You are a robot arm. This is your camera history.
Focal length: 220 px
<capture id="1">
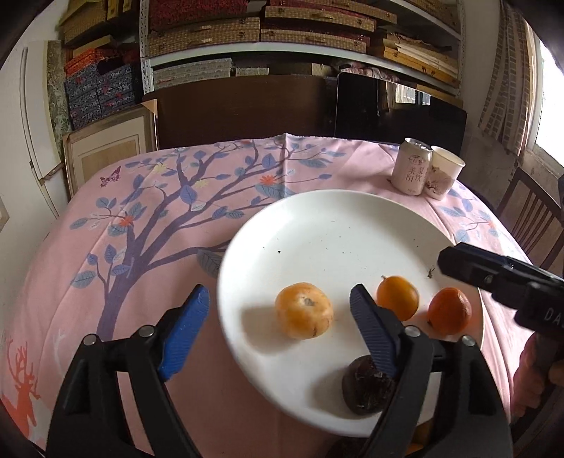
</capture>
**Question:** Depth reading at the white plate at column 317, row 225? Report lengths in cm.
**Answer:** Roughly 24.4 cm.

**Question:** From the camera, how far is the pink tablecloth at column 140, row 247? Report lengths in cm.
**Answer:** Roughly 22.3 cm.

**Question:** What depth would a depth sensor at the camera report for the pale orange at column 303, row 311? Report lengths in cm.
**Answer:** Roughly 13.6 cm.

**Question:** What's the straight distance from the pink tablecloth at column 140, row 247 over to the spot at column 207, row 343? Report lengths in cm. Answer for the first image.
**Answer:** Roughly 14.8 cm.

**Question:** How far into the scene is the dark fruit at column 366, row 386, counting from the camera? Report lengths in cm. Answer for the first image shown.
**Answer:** Roughly 9.9 cm.

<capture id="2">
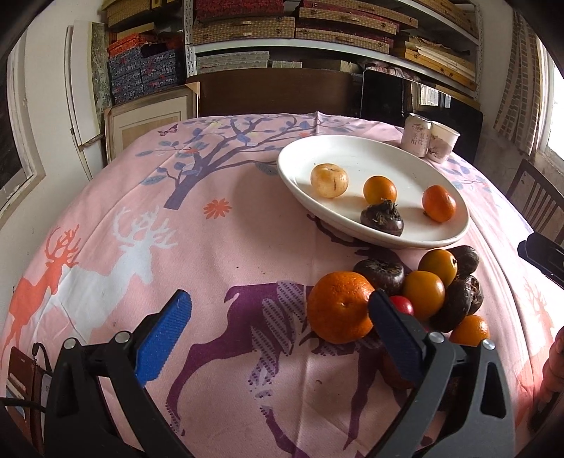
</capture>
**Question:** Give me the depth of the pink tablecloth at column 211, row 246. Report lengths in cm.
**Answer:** Roughly 19.2 cm.

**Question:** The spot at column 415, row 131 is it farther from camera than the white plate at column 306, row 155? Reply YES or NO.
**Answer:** YES.

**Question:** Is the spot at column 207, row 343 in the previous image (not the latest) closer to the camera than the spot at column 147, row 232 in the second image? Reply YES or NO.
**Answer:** YES.

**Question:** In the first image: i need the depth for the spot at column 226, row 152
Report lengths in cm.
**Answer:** Roughly 40.3 cm.

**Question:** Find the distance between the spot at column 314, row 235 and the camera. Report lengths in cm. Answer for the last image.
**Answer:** Roughly 20.3 cm.

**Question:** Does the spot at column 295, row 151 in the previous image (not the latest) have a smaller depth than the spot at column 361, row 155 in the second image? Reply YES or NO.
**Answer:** NO.

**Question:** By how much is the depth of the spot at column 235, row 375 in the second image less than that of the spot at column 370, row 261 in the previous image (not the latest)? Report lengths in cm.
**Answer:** 10.1 cm.

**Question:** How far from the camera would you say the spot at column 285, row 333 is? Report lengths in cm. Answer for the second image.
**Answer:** Roughly 13.7 cm.

